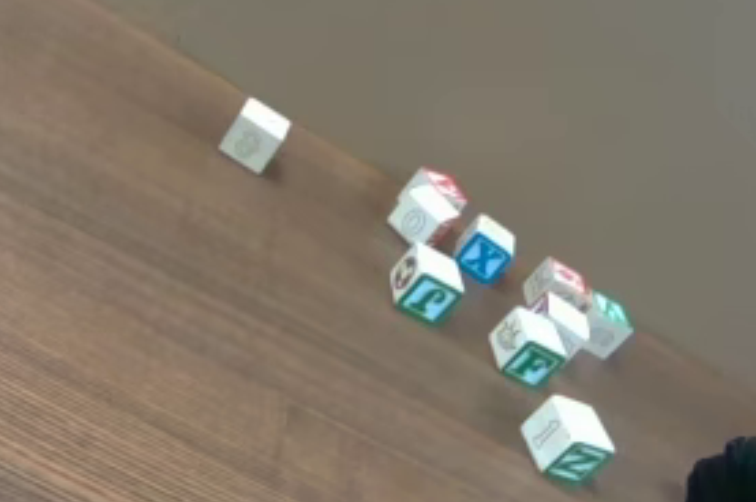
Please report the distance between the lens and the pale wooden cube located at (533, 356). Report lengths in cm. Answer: 51.7cm
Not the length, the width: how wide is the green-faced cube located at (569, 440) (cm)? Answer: 4.2cm
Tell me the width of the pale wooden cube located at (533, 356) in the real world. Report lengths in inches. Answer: 1.6in
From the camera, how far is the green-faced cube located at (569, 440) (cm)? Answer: 45.1cm
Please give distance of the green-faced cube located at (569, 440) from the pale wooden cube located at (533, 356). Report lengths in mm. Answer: 72mm
